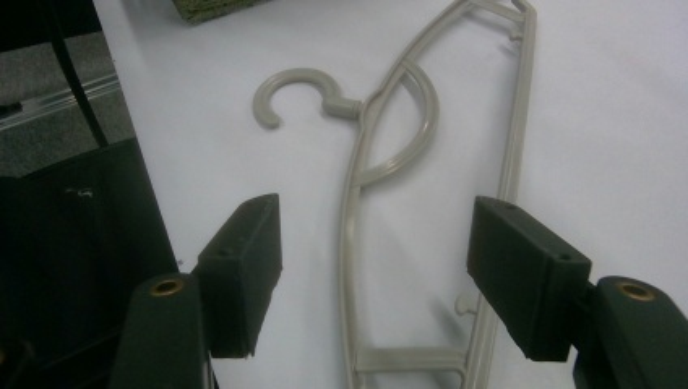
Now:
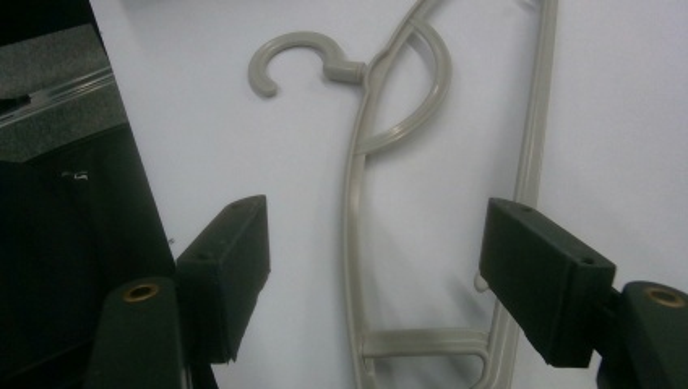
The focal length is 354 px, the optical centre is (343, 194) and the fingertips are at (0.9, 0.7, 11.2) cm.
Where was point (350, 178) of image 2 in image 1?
[346, 207]
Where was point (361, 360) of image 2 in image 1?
[354, 376]
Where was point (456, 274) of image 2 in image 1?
[440, 298]
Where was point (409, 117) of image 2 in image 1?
[401, 152]
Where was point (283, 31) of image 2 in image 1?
[286, 67]
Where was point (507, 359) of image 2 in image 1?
[482, 374]
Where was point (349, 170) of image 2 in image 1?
[345, 201]
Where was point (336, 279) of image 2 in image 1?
[332, 300]
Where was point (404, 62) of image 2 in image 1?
[397, 100]
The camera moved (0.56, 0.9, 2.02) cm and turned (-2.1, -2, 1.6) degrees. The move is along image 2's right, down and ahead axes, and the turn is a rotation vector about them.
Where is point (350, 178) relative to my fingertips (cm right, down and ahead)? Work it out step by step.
Match in image 1: (346, 207)
Lens distortion: small
Without the rotation = (346, 207) rotated by (2.1, 2, -1.6) degrees = (359, 194)
Disparity in y = 194 - 178 = 16 px
Pixels from centre = 194 - 194 = 0 px
Depth = (focal length × move down - pixels from centre × move ahead) / disparity = (354 × 0.9 - 0 × 2.02) / 16 = (318.6 - 0) / 16 = 318.6 / 16 = 19.9 cm
Right of the camera = (x - centre x) × depth / focal length = (350 - 343) × 19.9 / 354 = 0.4 cm
Down from the camera = (y - centre y) × depth / focal length = (178 - 194) × 19.9 / 354 = -0.9 cm
Offset = (right, down, depth) - fingertips = (0.4, -0.9, 19.9) - (0.9, 0.7, 11.2) = (-0.5, -1.6, 8.7) cm
Between the fingers? no
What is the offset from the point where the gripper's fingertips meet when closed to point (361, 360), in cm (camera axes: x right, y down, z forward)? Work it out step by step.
Match in image 1: (354, 376)
Lens distortion: small
Without the rotation = (354, 376) rotated by (2.1, 2, -1.6) degrees = (371, 360)
Disparity in x = 371 - 361 = 10 px
Pixels from centre = 371 - 343 = 28 px
Depth = (focal length × move right - pixels from centre × move ahead) / disparity = (354 × 0.56 - 28 × 2.02) / 10 = (198.24 - 56.56) / 10 = 141.68 / 10 = 14.2 cm
Right of the camera = (x - centre x) × depth / focal length = (361 - 343) × 14.2 / 354 = 0.7 cm
Down from the camera = (y - centre y) × depth / focal length = (360 - 194) × 14.2 / 354 = 6.7 cm
Offset = (right, down, depth) - fingertips = (0.7, 6.7, 14.2) - (0.9, 0.7, 11.2) = (-0.2, 6.0, 3.0) cm
Between the fingers? no
